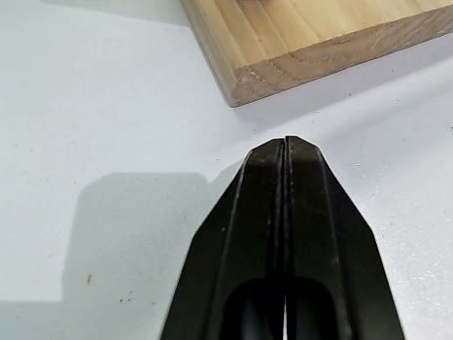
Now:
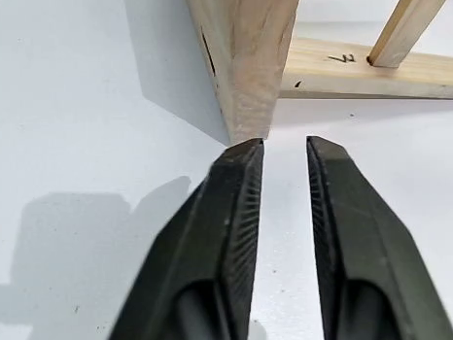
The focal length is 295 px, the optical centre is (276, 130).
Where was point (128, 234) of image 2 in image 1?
[154, 179]
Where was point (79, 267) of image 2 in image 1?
[95, 228]
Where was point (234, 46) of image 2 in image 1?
moved
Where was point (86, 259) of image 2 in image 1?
[103, 217]
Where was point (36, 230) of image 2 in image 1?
[35, 188]
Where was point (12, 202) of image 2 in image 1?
[2, 158]
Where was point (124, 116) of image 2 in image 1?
[127, 40]
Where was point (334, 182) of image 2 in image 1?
on the gripper
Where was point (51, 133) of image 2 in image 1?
[40, 72]
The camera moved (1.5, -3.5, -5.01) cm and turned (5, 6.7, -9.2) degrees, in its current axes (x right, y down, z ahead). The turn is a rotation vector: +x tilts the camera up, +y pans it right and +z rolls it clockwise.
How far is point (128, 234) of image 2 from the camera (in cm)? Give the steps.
Match in image 1: (154, 179)
Lens distortion: small
With the camera's turn undone = (154, 179) rotated by (-5, -6.7, 9.2) degrees = (100, 185)
Shift in y = 185 - 234 = -49 px
Pixels from centre = 185 - 130 = 55 px
Depth = (focal length · move down - pixels from centre · move ahead) / shift = (295 · (-3.5) - 55 · (-5.01)) / (-49) = (-1032.5 - (-275.55)) / (-49) = -756.95 / (-49) = 15.4 cm
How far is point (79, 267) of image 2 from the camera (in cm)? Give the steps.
Match in image 1: (95, 228)
Lens distortion: small
With the camera's turn undone = (95, 228) rotated by (-5, -6.7, 9.2) degrees = (19, 230)
Shift in x = 19 - 79 = -60 px
Pixels from centre = 19 - 276 = -257 px
Depth = (focal length · move right - pixels from centre · move ahead) / shift = (295 · 1.5 - (-257) · (-5.01)) / (-60) = (442.5 - 1287.57) / (-60) = -845.07 / (-60) = 14.1 cm
